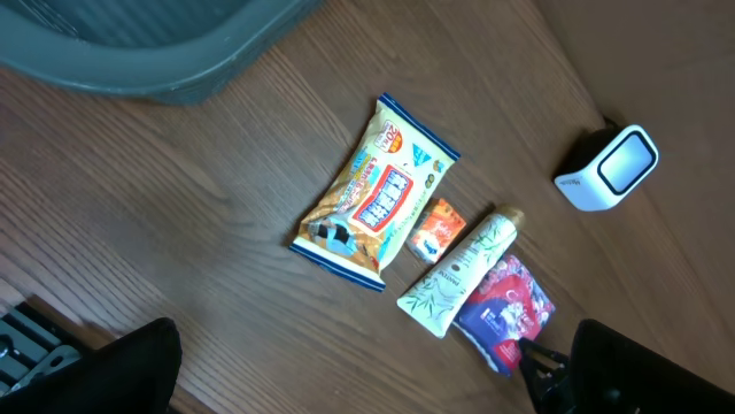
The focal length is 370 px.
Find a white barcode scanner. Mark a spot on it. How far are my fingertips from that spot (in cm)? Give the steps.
Where the fingertips would meet: at (365, 340), depth: about 9.5 cm
White barcode scanner: at (611, 160), depth: about 55.0 cm
Forward = object depth - fingertip depth = 55.0 - 9.5 = 45.5 cm
Right of the fingertips: about 36.1 cm
Down from the fingertips: about -10.5 cm
Distance = sqrt(forward^2 + right^2 + down^2) = sqrt(45.5^2 + 36.1^2 + (-10.5)^2) = 59.0 cm
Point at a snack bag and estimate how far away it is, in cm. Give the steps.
Position in the image: (356, 228)
Edges: (333, 272), (418, 122)
Size in the image = sqrt((418 - 333)^2 + (272 - 122)^2) = 172 px
Physical size: about 21.7 cm
Distance = focal length * physical size / size in the image = 370 * 21.7 / 172 = 46.7 cm
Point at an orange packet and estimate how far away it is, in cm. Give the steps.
Position in the image: (440, 224)
Edges: (415, 255), (452, 208)
Size in the image = sqrt((452 - 415)^2 + (255 - 208)^2) = 60 px
Physical size: about 7.9 cm
Distance = focal length * physical size / size in the image = 370 * 7.9 / 60 = 48.7 cm
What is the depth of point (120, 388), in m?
0.072
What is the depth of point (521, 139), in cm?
57.9
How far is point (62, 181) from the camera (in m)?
0.364
